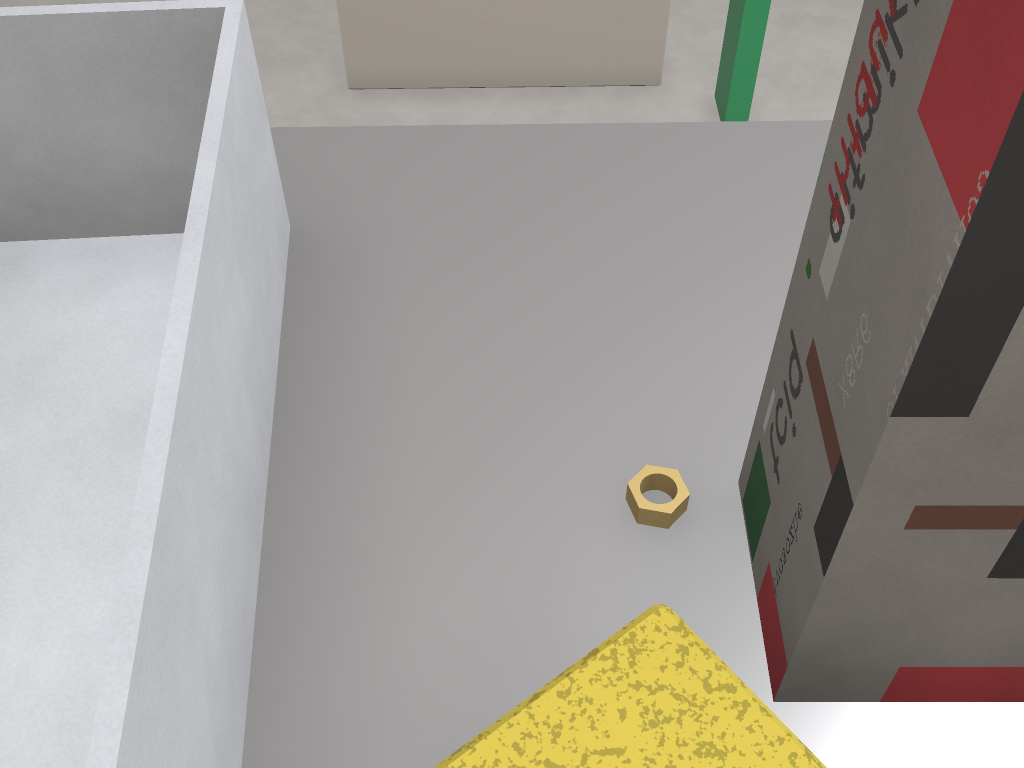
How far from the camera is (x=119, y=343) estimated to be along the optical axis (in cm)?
29.6

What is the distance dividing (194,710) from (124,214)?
0.575 ft

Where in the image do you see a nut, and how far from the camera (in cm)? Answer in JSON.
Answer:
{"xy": [660, 483], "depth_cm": 26.6}

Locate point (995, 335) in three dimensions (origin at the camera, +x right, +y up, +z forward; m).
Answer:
(0.064, 0.006, 0.147)

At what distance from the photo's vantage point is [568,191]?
34.2cm

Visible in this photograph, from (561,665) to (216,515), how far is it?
0.080 metres

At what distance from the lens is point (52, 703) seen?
0.230 metres

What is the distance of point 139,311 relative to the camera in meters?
0.304

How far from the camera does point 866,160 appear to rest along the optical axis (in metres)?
0.170

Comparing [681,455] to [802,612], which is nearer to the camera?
[802,612]

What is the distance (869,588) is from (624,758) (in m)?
0.053

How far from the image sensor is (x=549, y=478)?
27.1 centimetres

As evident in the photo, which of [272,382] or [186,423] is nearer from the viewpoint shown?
[186,423]

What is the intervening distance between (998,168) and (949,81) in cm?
1.8

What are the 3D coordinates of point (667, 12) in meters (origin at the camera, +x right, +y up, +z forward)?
(0.225, 0.537, 1.595)

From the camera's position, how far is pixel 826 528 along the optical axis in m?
0.192

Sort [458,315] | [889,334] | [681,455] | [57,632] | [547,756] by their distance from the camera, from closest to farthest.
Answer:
[889,334] < [547,756] < [57,632] < [681,455] < [458,315]

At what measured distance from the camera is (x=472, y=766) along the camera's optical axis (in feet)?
0.637
